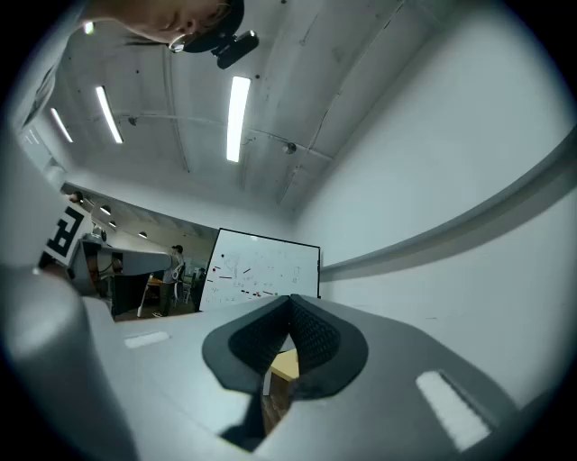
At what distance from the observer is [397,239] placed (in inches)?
29.11

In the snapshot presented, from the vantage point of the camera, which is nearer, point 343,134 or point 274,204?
point 343,134

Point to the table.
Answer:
(286,365)

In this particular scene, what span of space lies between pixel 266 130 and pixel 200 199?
206.3 centimetres

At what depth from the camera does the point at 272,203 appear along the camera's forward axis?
3218mm

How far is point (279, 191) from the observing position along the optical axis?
3.05 metres

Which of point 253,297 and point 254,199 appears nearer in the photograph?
point 253,297

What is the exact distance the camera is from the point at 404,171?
755 millimetres

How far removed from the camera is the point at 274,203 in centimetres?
322.7

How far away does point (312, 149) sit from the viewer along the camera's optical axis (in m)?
1.79

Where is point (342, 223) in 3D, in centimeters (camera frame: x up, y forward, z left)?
(3.1, 137.0, -53.2)

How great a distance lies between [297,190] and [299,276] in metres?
1.83

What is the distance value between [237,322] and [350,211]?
4.548ft

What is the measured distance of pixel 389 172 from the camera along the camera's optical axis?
0.89 meters

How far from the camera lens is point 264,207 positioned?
3.10 m

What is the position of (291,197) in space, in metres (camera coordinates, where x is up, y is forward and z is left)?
(0.637, 2.924, -0.009)

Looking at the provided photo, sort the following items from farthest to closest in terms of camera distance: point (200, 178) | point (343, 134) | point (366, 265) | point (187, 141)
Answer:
1. point (200, 178)
2. point (187, 141)
3. point (343, 134)
4. point (366, 265)

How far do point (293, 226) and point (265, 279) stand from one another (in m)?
1.89
